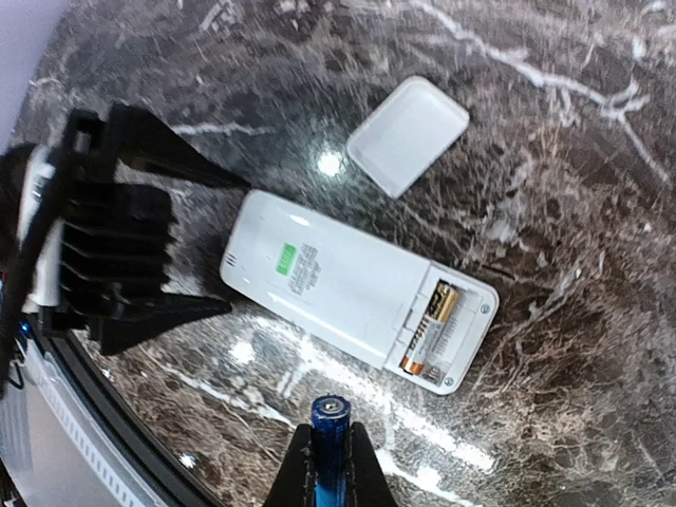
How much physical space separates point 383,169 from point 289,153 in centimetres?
5.7

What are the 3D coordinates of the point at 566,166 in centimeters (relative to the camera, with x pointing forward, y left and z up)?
(14.4, -11.4, 4.2)

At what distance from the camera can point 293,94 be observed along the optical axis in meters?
0.202

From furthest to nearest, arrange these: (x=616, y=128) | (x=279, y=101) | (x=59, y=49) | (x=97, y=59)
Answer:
1. (x=59, y=49)
2. (x=97, y=59)
3. (x=279, y=101)
4. (x=616, y=128)

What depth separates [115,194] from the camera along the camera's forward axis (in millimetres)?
130

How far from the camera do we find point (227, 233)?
0.215m

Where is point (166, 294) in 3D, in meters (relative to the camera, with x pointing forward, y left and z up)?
(0.172, 0.083, -0.020)

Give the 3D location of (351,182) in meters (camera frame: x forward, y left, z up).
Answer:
(0.186, -0.012, 0.038)

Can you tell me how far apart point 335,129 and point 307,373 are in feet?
0.440

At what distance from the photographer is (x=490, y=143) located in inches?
6.24

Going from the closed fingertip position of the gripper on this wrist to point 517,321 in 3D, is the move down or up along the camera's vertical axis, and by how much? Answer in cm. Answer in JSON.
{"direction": "up", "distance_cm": 2.1}

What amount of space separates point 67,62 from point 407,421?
1.770 feet

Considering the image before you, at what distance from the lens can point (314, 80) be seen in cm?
19.7

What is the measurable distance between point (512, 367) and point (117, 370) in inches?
11.29

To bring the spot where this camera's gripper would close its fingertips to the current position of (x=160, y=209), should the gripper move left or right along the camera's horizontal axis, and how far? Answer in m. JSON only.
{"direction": "left", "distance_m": 0.071}

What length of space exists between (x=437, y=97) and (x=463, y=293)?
0.096m

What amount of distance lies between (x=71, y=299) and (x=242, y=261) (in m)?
0.090

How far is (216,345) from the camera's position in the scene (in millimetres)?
215

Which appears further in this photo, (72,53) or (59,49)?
(59,49)

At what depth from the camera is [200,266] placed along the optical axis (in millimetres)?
223

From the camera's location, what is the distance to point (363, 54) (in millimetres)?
186

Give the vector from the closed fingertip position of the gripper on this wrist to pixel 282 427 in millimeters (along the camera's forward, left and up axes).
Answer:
(102, 27, -49)

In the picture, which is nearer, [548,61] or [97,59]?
[548,61]

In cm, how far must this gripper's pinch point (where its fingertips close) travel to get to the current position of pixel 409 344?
7.2

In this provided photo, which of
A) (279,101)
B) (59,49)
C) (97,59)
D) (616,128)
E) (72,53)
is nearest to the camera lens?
(616,128)

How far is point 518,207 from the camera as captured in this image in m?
0.153

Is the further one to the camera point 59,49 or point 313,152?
point 59,49
